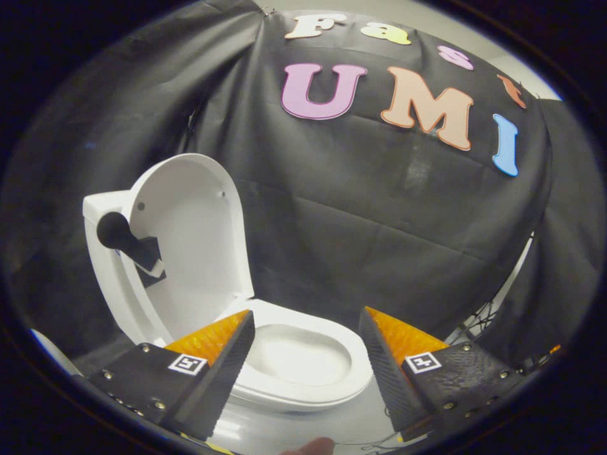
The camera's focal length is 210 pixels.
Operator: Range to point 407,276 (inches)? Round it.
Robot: 25 inches
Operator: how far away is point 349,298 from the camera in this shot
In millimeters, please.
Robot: 718 millimeters
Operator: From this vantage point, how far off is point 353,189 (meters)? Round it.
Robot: 0.65 meters
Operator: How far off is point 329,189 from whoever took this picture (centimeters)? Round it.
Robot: 66 centimeters
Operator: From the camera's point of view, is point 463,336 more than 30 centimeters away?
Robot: yes
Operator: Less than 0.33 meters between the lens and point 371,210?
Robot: no
